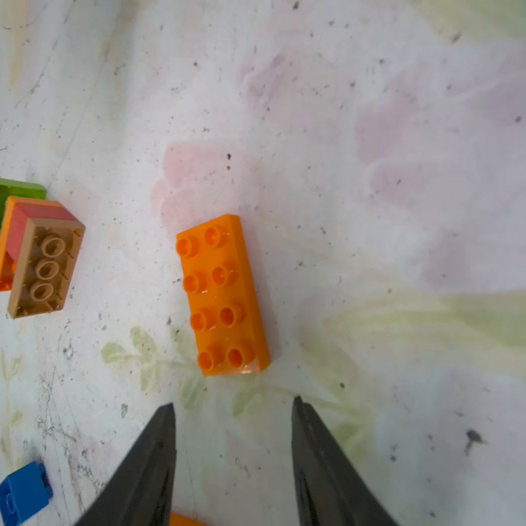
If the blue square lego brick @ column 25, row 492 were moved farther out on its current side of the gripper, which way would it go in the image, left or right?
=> left
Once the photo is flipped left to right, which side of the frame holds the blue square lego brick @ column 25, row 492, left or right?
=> right
